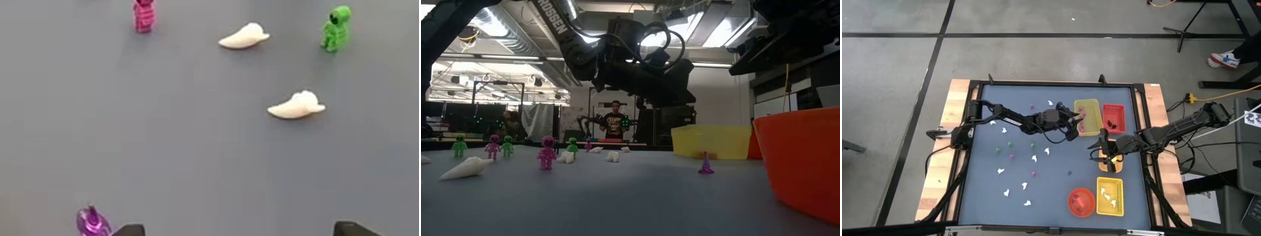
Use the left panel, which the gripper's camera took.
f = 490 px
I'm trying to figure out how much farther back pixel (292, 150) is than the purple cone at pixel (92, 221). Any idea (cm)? 5.3 centimetres.
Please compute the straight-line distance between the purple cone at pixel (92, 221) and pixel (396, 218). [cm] 17.1 centimetres.
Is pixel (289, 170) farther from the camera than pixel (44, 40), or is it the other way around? Pixel (44, 40).
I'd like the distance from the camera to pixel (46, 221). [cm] 25.4 centimetres.
